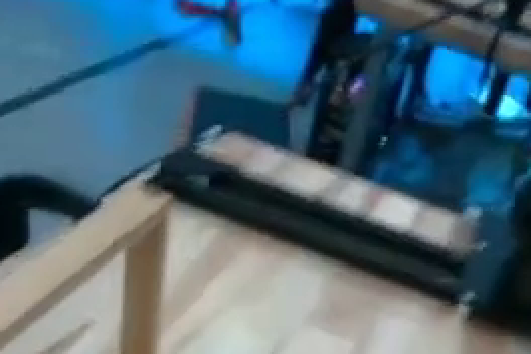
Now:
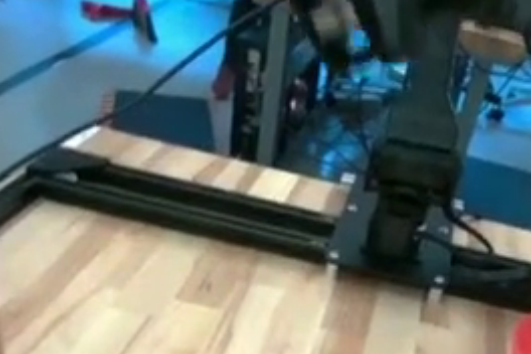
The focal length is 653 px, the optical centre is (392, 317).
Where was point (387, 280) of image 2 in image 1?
[516, 328]
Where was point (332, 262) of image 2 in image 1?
[466, 303]
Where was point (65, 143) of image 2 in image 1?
[195, 145]
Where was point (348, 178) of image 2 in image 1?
[473, 212]
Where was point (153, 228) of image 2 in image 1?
[281, 243]
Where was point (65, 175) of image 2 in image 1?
[197, 179]
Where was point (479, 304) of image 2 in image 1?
out of view
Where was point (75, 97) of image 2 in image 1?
[163, 88]
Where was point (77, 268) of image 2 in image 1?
[208, 278]
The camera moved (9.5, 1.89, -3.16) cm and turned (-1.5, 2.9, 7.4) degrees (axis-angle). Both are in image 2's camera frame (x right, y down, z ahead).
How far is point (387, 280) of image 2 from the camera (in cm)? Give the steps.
Same point in image 1: (516, 328)
Lens distortion: small
With the camera's turn undone = (516, 328) rotated by (1.5, -2.9, -7.4) degrees = (481, 297)
Disparity in x = 481 − 387 = 94 px
Pixels from centre = 481 − 392 = 89 px
Depth = (focal length × move right − pixels from centre × move ahead) / disparity = (653 × 9.5 − 89 × (-3.16)) / 94 = (6203.5 − (-281.24)) / 94 = 6484.74 / 94 = 69.0 cm
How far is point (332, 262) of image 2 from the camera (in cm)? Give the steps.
Same point in image 1: (466, 303)
Lens distortion: small
With the camera's turn undone = (466, 303) rotated by (1.5, -2.9, -7.4) degrees = (429, 279)
Disparity in x = 429 − 332 = 97 px
Pixels from centre = 429 − 392 = 37 px
Depth = (focal length × move right − pixels from centre × move ahead) / disparity = (653 × 9.5 − 37 × (-3.16)) / 97 = (6203.5 − (-116.92)) / 97 = 6320.42 / 97 = 65.2 cm
